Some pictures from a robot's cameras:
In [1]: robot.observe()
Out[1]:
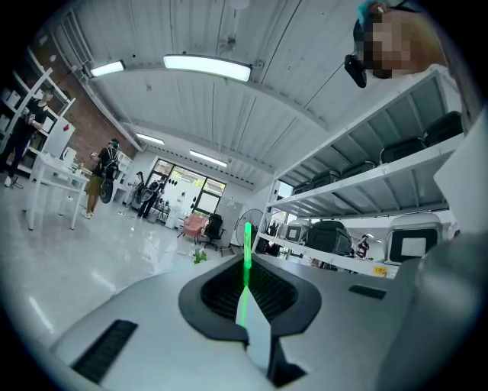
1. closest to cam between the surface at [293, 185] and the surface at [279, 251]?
the surface at [293, 185]
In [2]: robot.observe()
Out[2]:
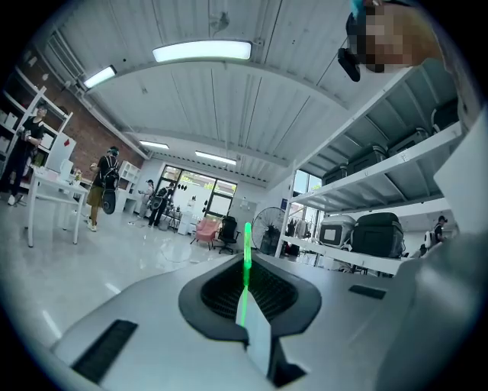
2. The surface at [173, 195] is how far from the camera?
about 4.23 m
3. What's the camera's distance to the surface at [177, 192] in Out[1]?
about 4.32 m
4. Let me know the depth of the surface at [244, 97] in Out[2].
about 1.52 m
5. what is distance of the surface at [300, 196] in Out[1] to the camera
about 0.95 m
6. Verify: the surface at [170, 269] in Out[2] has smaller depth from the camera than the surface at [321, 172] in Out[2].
no
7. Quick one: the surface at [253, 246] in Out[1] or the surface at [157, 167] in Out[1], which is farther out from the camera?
the surface at [157, 167] in Out[1]
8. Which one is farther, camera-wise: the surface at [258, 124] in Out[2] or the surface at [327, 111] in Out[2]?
the surface at [258, 124] in Out[2]
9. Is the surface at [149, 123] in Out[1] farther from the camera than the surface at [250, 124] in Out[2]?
yes
